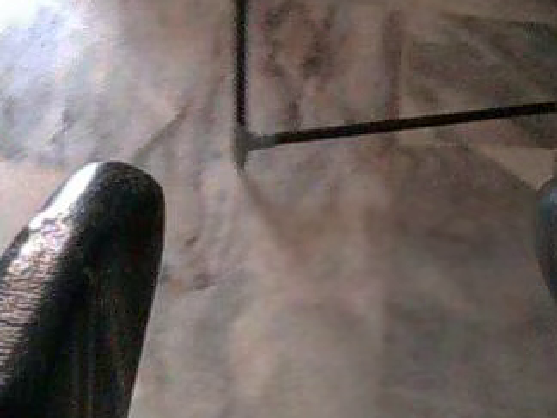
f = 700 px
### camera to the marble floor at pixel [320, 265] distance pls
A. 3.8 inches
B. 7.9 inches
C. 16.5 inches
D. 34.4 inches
D.

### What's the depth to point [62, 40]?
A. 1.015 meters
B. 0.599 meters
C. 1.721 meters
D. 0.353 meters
A.

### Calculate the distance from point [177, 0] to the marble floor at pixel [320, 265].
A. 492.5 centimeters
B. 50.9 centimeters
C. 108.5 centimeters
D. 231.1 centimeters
B.

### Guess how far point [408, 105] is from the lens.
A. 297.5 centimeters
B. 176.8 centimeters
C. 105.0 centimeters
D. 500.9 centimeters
C.

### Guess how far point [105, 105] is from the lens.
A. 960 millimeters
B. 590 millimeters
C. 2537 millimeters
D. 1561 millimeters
A.

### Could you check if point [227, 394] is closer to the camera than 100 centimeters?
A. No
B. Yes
B.

